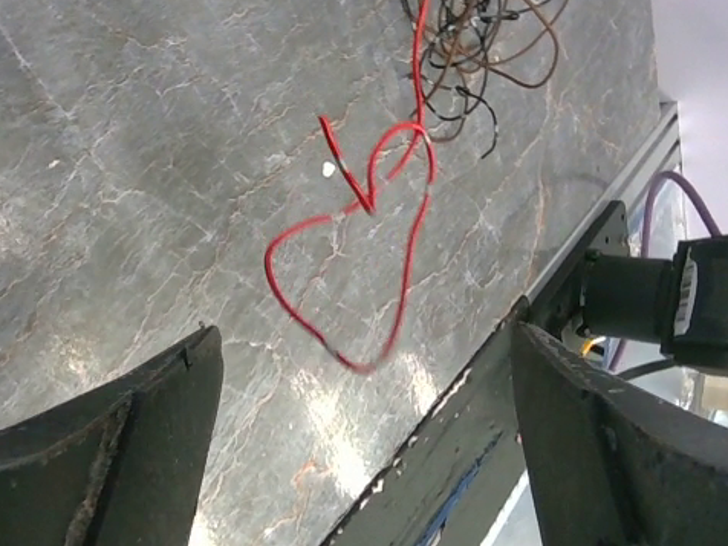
camera-to-pixel (455, 380) minus camera-to-pixel (349, 349) (centimetres)? Answer in a sentence.
It's 7.3 centimeters deeper.
How far apart are pixel (647, 325) and pixel (681, 273) in real space, point to point (centimetres)? Tell me briefly.
~4.2 centimeters
closer to camera: pixel (179, 211) or pixel (6, 87)? Tell me briefly.
Pixel (6, 87), it seems.
Pixel (681, 273) — depth (centimetres)? Tell me briefly.
39.9 centimeters or so.
Tell me how far into the scene pixel (120, 331) sits, measured from the camera. Report lengths in centimetres. Tell me briefly.
Maybe 19.3 centimeters.
Not the pixel distance, the real one: how far is pixel (120, 331) from pixel (349, 349) (centimetres)? Tell me briefly.
About 11.1 centimeters, straight-line.
How far from pixel (179, 211) is pixel (455, 380) (centimetres)? Answer in a sentence.
That's roughly 20.3 centimeters.
